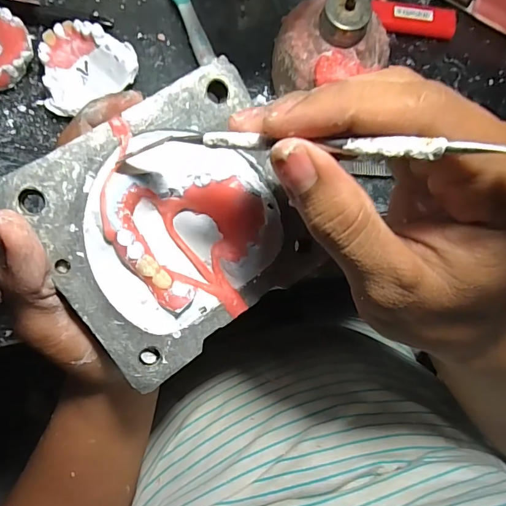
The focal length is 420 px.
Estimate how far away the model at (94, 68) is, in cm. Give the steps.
Opposite edges: (39, 61), (138, 61)
True size ≈ 6.8 cm
Size in pixels = 138 - 39 = 99 px
Distance = focal length · true size / size in pixels = 420 · 6.8 / 99 = 28.8 cm
